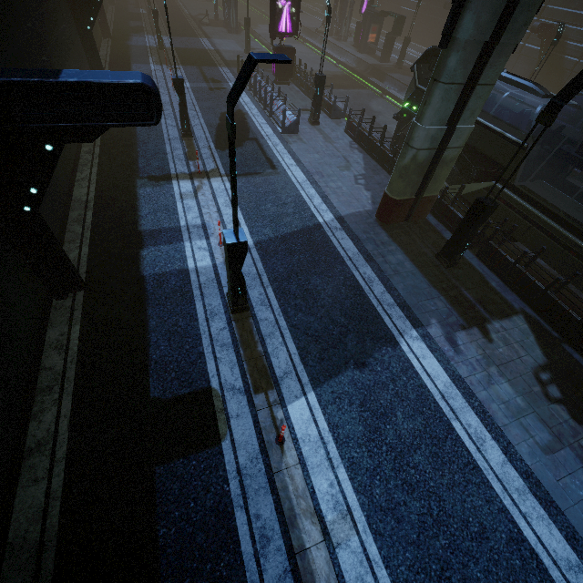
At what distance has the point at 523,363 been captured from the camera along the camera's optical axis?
802cm

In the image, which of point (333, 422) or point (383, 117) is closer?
point (333, 422)

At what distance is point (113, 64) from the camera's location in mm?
21094

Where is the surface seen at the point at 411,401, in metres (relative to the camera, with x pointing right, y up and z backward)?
(2.87, -2.63, -6.98)

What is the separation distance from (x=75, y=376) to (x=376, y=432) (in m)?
6.82

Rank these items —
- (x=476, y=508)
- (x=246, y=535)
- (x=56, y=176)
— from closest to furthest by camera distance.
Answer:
1. (x=246, y=535)
2. (x=476, y=508)
3. (x=56, y=176)

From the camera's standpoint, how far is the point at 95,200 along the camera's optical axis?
1066 centimetres

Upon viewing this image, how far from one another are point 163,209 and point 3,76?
20.6ft

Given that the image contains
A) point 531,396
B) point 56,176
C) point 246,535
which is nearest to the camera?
point 246,535

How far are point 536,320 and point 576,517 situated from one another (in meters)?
5.30

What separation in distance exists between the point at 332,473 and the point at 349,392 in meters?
1.77

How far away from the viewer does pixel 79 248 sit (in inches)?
356

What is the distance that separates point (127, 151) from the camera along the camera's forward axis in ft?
43.3

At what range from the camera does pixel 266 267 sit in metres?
9.38

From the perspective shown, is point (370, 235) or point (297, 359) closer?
point (297, 359)

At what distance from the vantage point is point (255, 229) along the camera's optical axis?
10.6 meters

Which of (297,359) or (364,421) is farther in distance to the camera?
(297,359)

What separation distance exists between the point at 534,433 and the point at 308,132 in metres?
16.7

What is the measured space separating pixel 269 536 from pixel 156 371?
4045 mm

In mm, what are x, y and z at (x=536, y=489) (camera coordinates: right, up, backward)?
(5057, -4097, -6027)

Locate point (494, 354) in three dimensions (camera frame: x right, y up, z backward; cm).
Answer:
(564, -176, -811)

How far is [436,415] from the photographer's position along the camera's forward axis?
22.4 ft

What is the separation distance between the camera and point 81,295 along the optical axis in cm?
793
